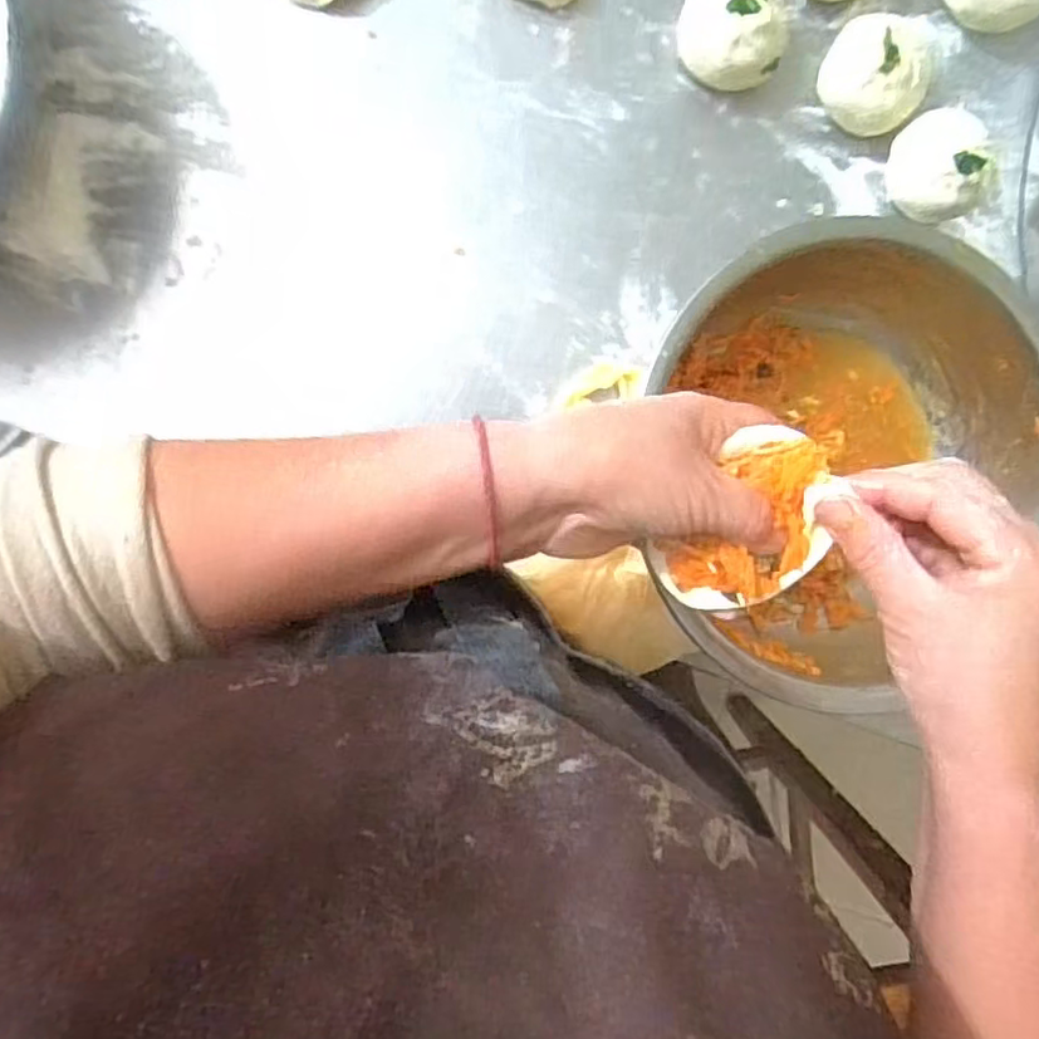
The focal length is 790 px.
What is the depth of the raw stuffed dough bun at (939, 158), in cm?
46.1
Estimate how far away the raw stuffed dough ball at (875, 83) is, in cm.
45.5
